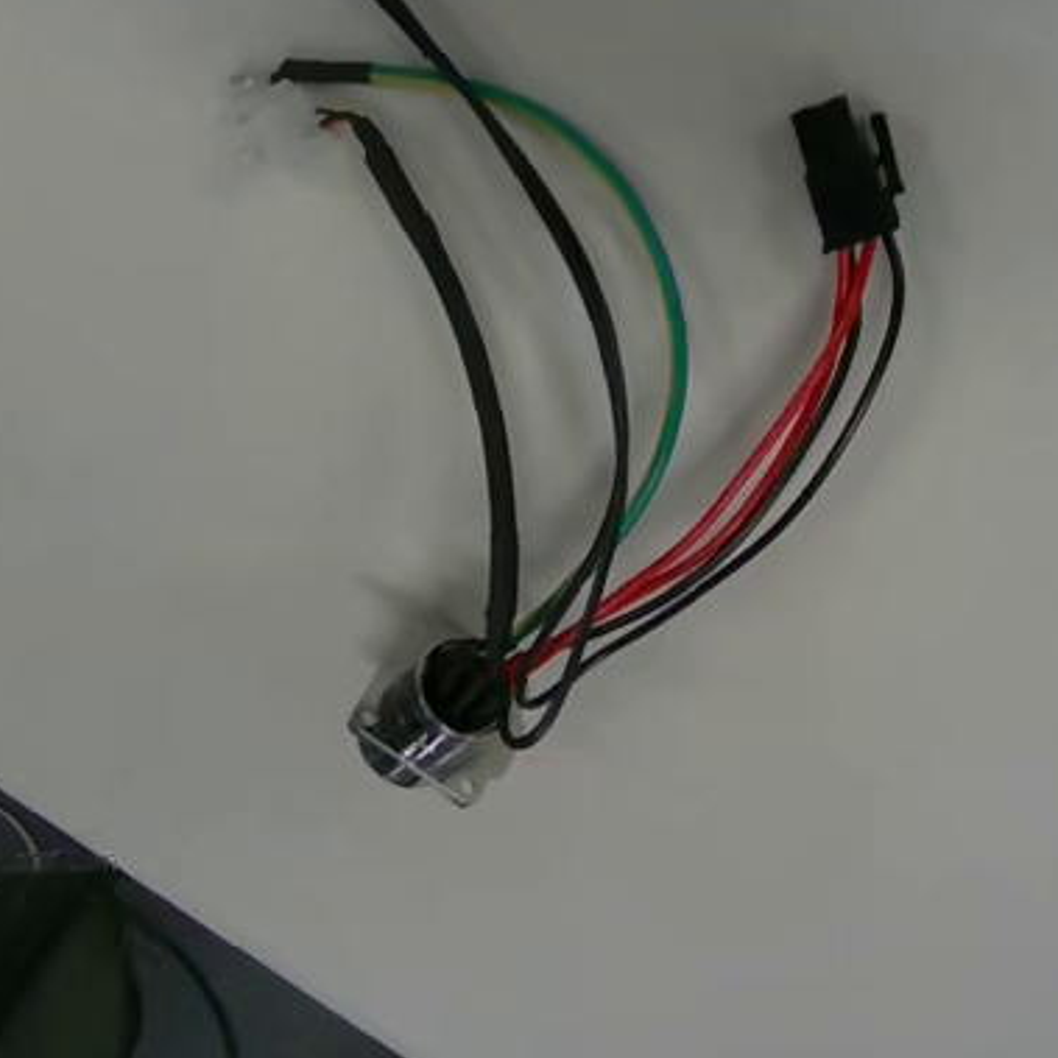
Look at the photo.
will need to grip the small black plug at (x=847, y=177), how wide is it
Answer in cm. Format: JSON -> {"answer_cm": 1.6}
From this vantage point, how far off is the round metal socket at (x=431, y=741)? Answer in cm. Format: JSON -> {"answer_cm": 22.0}
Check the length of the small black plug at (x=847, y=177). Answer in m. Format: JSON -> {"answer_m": 0.024}
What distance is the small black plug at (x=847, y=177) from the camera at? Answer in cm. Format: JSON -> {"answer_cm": 18.3}
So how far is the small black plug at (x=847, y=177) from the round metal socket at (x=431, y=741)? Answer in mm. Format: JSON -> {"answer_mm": 136}
